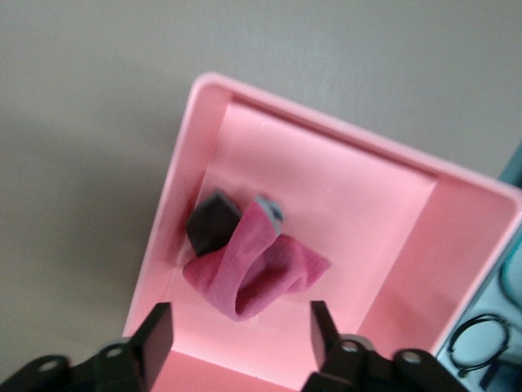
Among the small crimson-pink towel @ (259, 273) and the salmon-pink rectangular plastic bin @ (457, 245), the end effector's fingertips are closer to the small crimson-pink towel.
